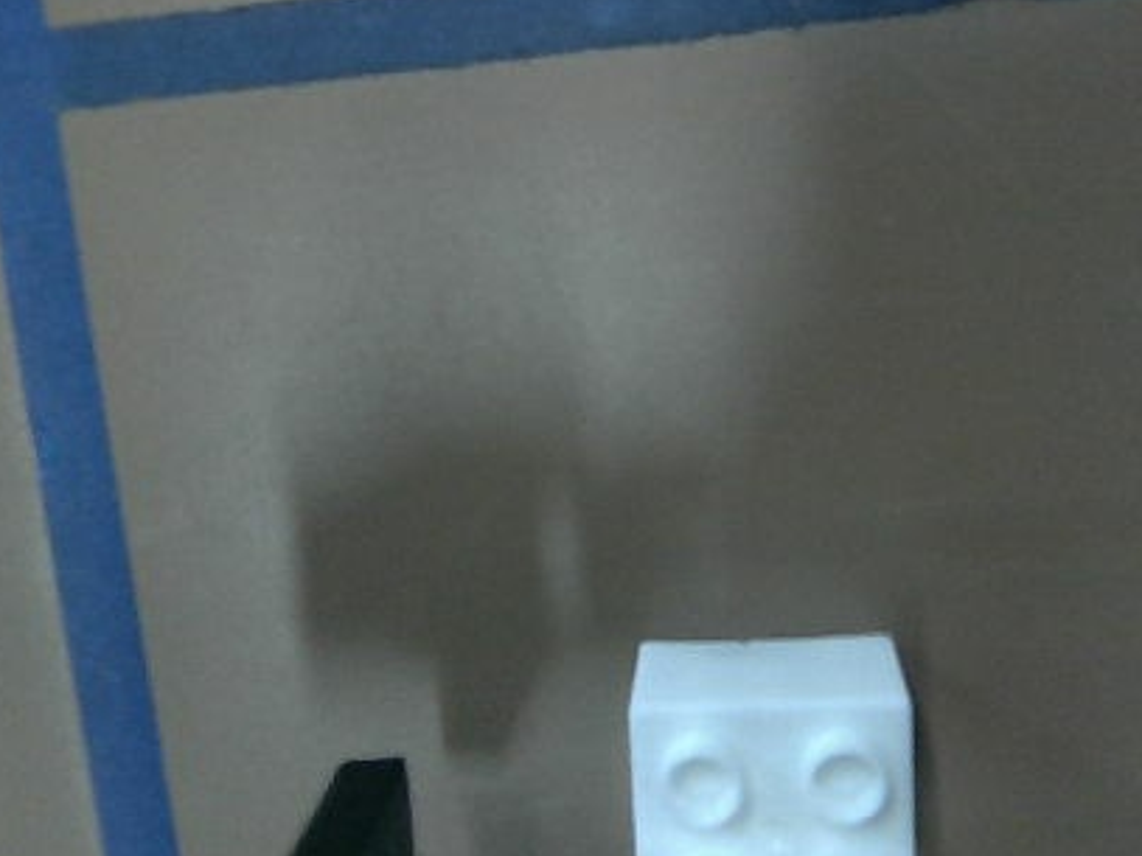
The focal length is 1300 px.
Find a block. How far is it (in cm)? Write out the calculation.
Position in the image: (773, 834)
Opposite edges: (633, 806), (916, 798)
Apparent size = √((916 - 633)² + (806 - 798)²) = 283 px
Physical size ≈ 3.2 cm
Depth = focal length · physical size / apparent size = 1300 · 3.2 / 283 = 14.7 cm
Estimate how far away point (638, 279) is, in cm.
16.2
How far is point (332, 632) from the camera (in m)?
0.168
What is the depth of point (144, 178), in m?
0.161
